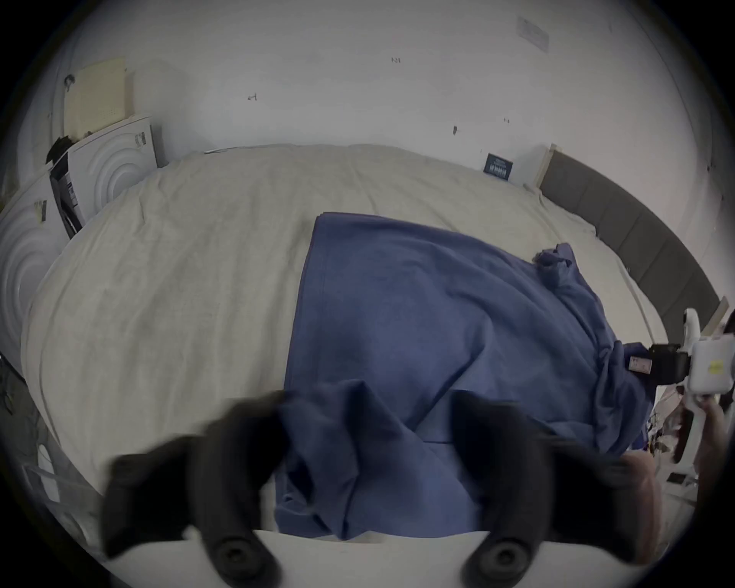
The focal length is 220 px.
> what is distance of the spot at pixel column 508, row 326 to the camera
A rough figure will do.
I'd estimate 21 cm.
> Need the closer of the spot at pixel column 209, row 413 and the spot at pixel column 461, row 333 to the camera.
That's the spot at pixel column 209, row 413.
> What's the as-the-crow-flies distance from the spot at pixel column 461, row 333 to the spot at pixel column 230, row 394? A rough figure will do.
approx 21 cm
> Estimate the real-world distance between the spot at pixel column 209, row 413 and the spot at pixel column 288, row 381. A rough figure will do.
approx 7 cm
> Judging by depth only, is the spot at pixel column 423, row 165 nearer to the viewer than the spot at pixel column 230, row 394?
No
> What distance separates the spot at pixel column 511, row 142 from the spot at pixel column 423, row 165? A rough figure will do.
That's roughly 69 cm.
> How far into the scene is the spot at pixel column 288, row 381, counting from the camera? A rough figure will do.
I'd say 15 cm.
